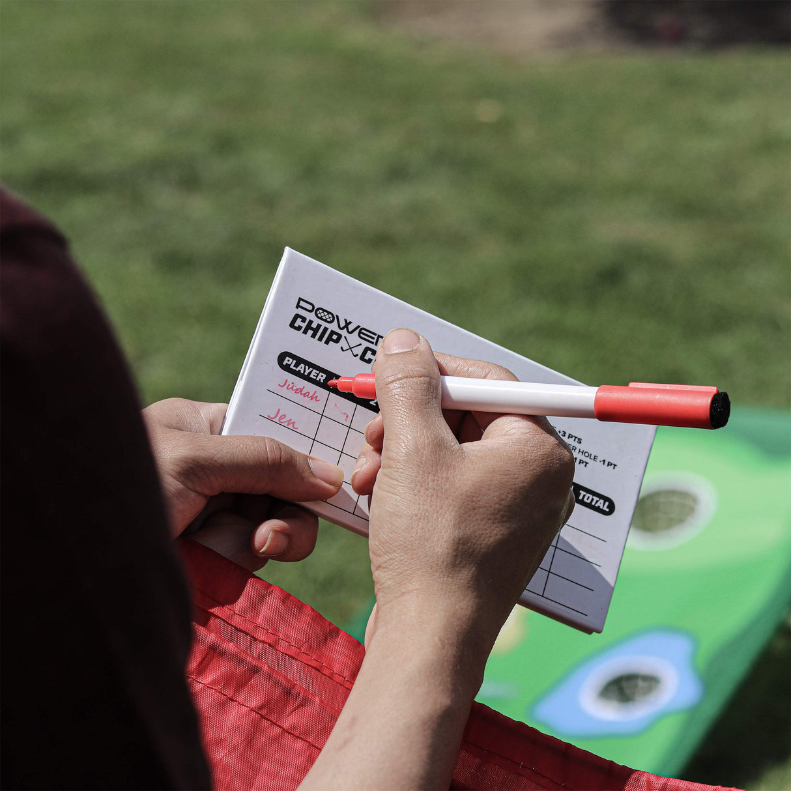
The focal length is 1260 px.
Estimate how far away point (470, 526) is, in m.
0.399
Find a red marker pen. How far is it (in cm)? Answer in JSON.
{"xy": [573, 399], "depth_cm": 42.2}
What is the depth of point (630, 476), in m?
0.516
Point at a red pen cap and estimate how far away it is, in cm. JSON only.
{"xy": [662, 404], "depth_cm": 40.2}
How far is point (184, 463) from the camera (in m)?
0.470
